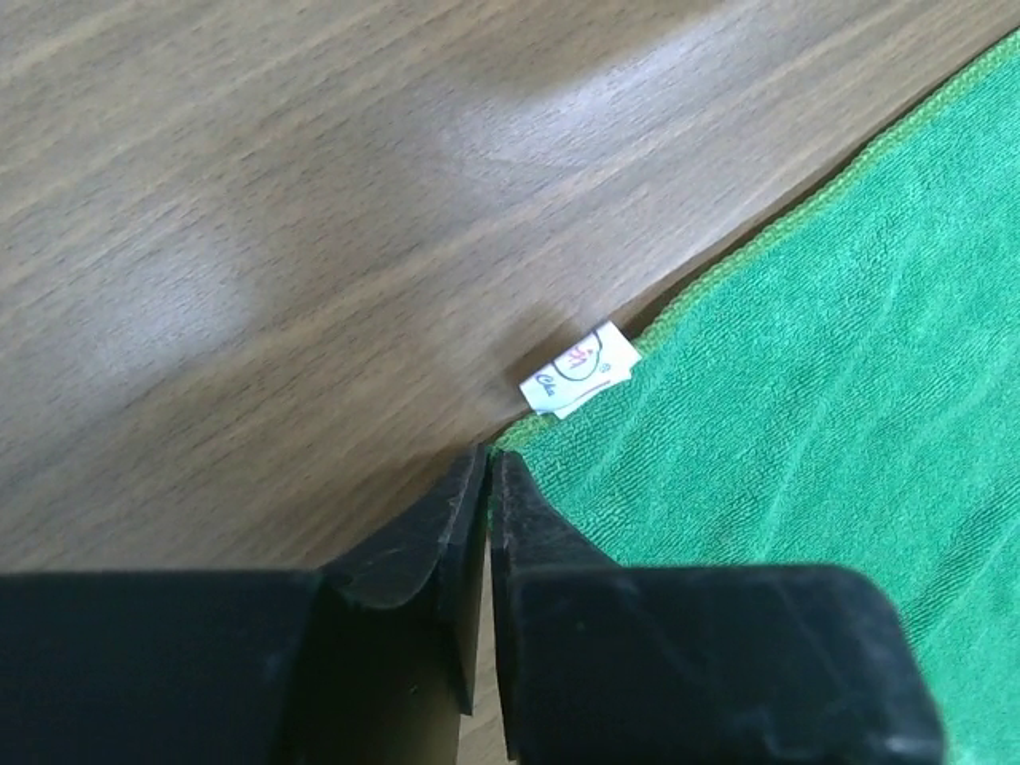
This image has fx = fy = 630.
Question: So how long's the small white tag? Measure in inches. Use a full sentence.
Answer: Taking its longest dimension, the small white tag measures about 1.1 in.

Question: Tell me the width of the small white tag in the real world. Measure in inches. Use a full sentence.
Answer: The width across the small white tag works out to 0.5 in.

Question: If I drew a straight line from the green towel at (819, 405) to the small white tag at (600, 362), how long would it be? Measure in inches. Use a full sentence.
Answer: The green towel at (819, 405) and the small white tag at (600, 362) are 3.0 in apart.

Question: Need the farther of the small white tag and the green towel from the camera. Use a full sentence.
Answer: Between the green towel and the small white tag, the one that lies farther from the camera is the green towel.

